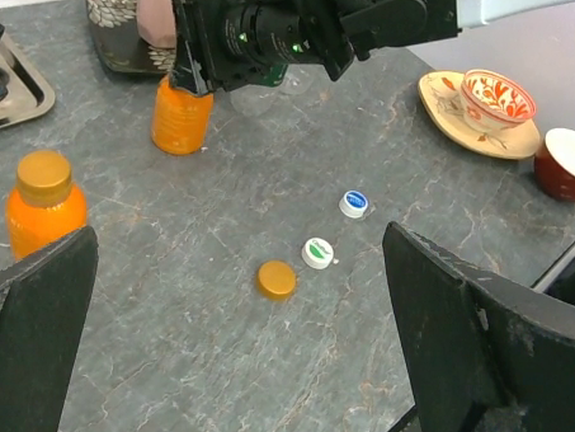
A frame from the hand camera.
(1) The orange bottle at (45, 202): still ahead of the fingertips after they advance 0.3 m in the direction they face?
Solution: No.
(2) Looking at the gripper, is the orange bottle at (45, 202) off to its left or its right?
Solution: It's left for the orange bottle at (45, 202).
